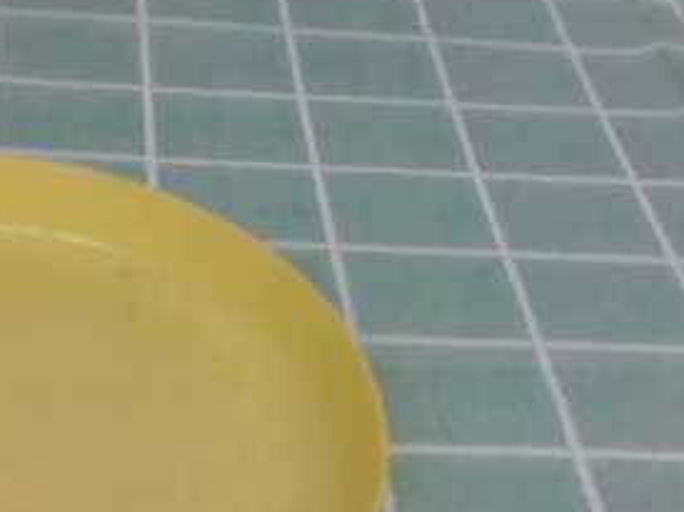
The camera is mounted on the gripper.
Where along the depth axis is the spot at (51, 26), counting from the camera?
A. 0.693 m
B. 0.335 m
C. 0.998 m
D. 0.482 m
D
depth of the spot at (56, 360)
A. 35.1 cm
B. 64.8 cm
A
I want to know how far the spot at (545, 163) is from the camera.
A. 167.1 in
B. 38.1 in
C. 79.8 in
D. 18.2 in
D
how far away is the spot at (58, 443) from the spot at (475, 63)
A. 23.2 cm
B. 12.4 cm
A
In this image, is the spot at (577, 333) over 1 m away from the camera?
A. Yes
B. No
B
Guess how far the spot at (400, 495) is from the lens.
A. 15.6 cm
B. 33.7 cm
B
